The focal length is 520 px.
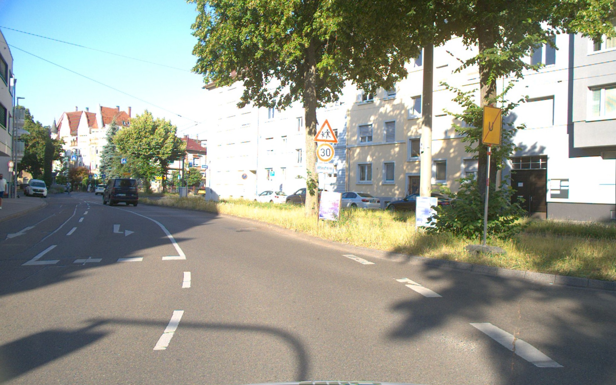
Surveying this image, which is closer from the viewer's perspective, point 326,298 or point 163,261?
point 326,298

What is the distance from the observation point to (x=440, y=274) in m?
8.78

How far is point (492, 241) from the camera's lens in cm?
1158

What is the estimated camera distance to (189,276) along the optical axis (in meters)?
8.70

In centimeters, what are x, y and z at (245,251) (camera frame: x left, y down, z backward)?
(162, 140, -1235)

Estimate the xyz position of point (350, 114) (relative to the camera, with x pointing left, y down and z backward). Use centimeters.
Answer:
(-310, -586, -4237)

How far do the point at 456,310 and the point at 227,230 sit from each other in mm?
12616

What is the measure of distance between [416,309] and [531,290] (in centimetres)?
240

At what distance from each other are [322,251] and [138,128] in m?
69.2

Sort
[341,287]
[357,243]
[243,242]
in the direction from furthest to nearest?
[243,242] > [357,243] > [341,287]

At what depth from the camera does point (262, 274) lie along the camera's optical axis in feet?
29.3

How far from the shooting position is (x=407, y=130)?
37452mm

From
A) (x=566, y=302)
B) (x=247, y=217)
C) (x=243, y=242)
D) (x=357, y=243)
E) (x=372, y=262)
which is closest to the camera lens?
(x=566, y=302)

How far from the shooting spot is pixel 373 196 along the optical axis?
35527mm

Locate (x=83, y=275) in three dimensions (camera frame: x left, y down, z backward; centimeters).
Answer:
(391, 140, -884)

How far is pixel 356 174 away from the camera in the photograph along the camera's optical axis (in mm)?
41629

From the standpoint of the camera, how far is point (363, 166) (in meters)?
42.0

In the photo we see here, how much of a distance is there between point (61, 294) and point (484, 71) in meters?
10.6

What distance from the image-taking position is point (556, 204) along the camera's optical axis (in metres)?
28.2

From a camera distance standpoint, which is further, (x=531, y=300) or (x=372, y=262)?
(x=372, y=262)

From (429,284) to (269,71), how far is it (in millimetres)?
16758

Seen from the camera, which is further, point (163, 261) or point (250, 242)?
point (250, 242)

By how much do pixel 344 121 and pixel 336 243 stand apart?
3030cm
